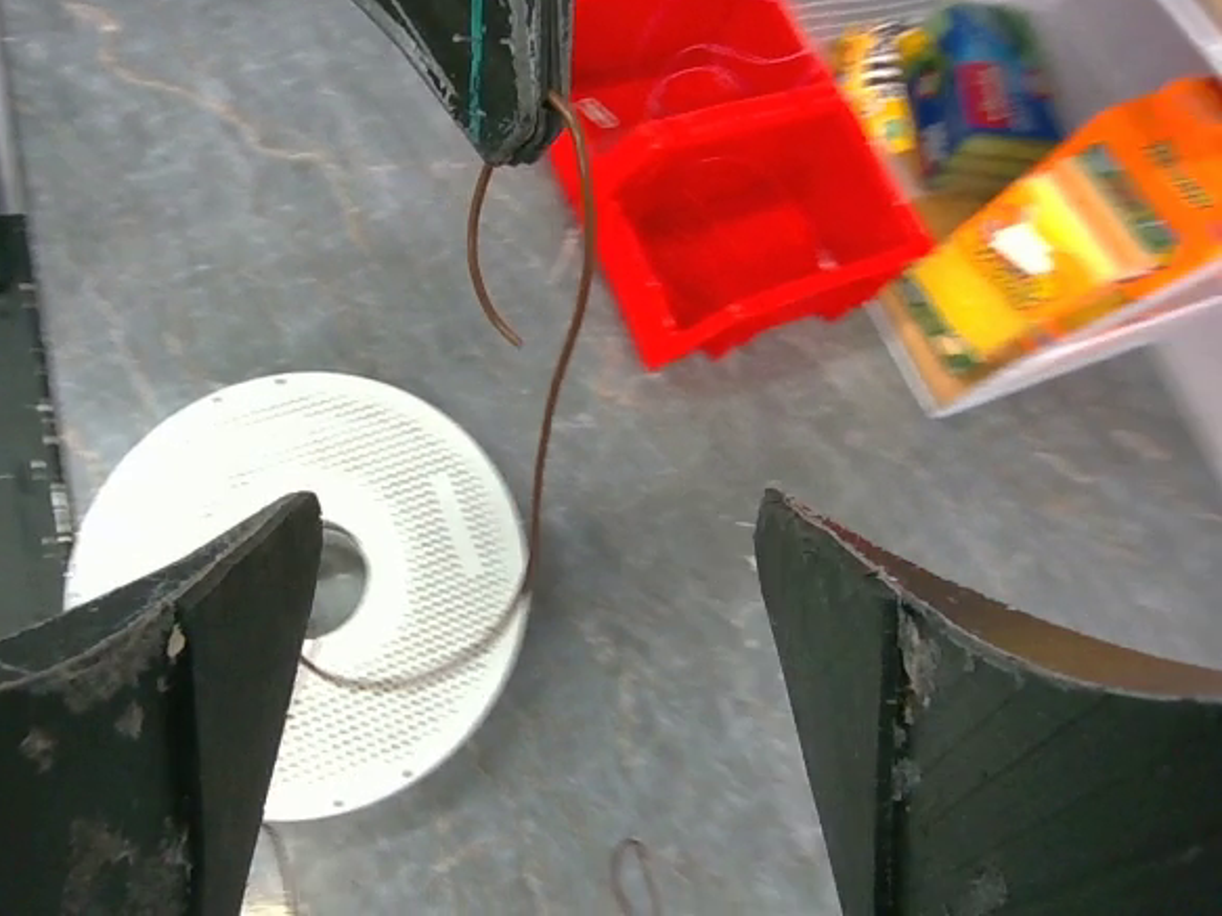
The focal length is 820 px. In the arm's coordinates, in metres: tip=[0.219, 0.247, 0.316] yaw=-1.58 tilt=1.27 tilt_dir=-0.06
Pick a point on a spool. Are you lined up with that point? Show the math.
Spool: pixel (422, 527)
Where the gripper would land if lowered vertically: (454, 653)
Error right in the image ~ -0.018 m
Error up in the image ~ 0.057 m
Image right, in the arm's axes = (cos(yaw), sin(yaw)) = (cos(-1.58), sin(-1.58)) = (-0.009, -1.000)
Image up, in the arm's axes = (-sin(yaw), cos(yaw)) = (1.000, -0.009)
Move = error right * image right + error up * image up = -0.018 * (-0.009, -1.000) + 0.057 * (1.000, -0.009) = (0.057, 0.017) m
New position = tip + move = (0.219, 0.247) + (0.057, 0.017) = (0.276, 0.264) m
Distance to move = sqrt(0.057**2 + 0.017**2) = 0.059 m
Lined up (within 0.02 m)? 0.059 >= 0.02, so no
